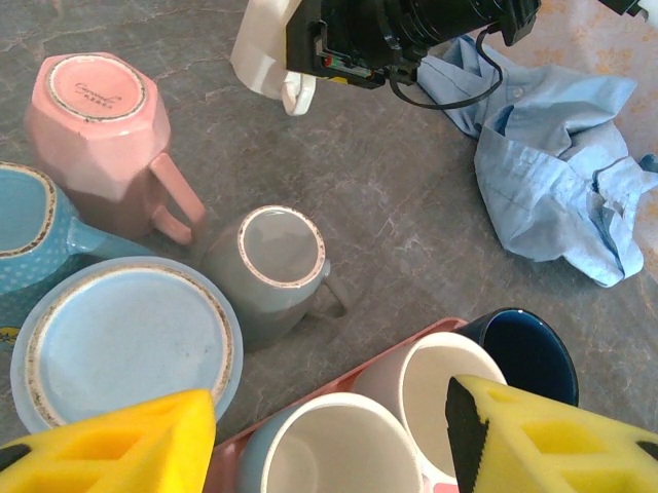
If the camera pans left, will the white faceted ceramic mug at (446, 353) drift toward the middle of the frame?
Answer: no
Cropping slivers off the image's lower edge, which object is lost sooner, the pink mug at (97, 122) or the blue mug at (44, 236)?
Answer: the blue mug
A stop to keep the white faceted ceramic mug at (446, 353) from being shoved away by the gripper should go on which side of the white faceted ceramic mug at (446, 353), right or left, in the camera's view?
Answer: right
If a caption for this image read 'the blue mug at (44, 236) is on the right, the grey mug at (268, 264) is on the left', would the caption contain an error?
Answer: yes
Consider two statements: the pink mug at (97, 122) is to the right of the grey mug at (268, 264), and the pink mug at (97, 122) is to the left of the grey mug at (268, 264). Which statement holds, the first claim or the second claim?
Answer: the second claim
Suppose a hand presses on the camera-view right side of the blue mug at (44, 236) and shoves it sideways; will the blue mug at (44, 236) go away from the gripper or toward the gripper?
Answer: away from the gripper
